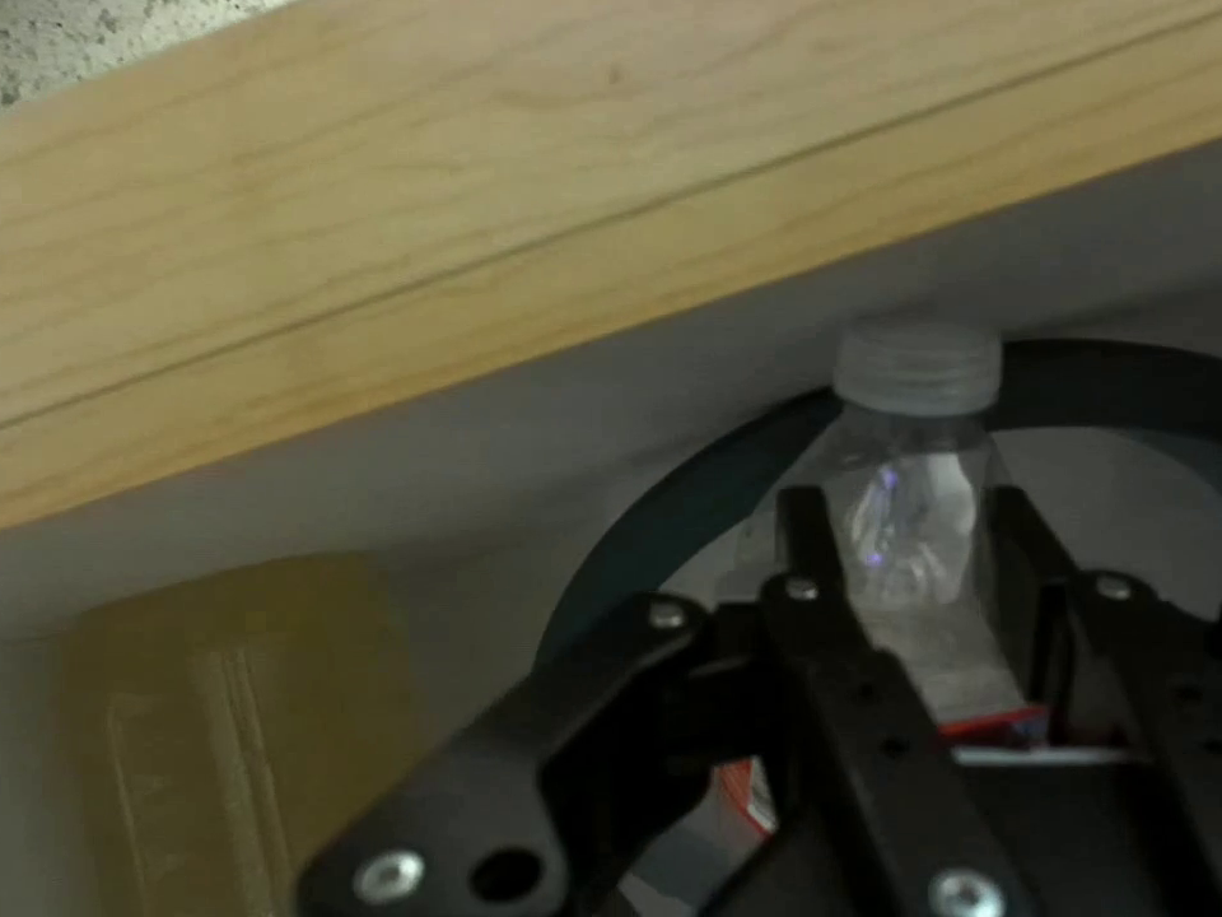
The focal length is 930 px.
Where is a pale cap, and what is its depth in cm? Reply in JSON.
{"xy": [919, 367], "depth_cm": 16.6}
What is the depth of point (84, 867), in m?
0.234
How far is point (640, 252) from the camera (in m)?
0.135
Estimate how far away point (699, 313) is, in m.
0.137
